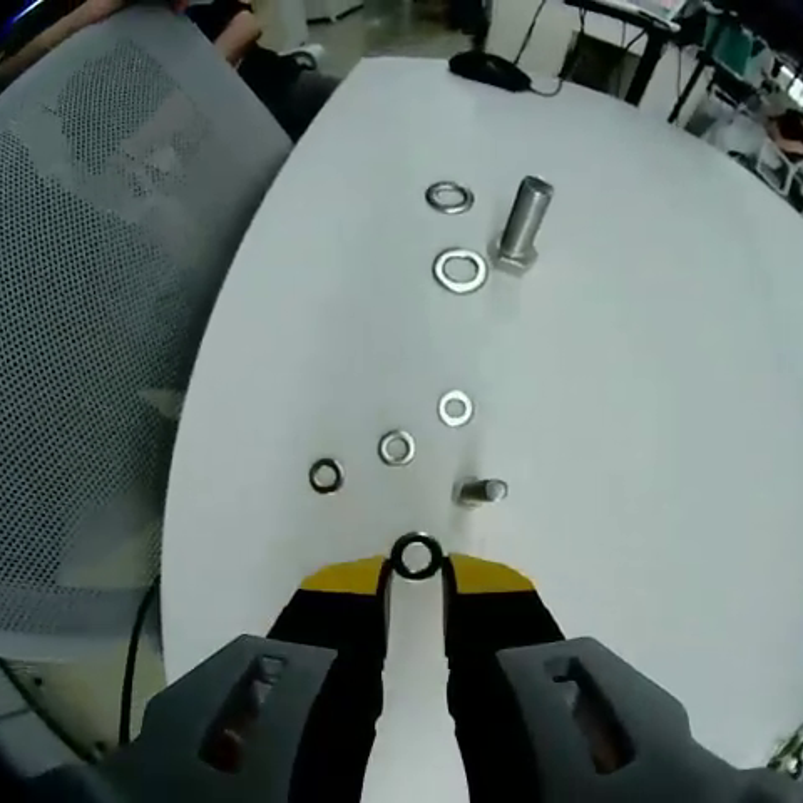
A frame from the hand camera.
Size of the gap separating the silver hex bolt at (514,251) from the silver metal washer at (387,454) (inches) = 4.8
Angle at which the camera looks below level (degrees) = 75
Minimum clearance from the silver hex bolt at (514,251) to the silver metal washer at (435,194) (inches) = 1.5
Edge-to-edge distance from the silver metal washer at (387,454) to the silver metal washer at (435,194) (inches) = 6.4
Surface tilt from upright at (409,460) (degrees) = 90
